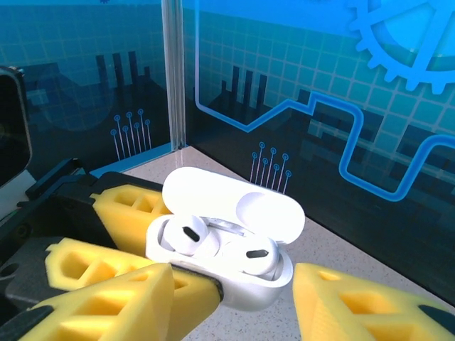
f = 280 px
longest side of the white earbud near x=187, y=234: 2 centimeters
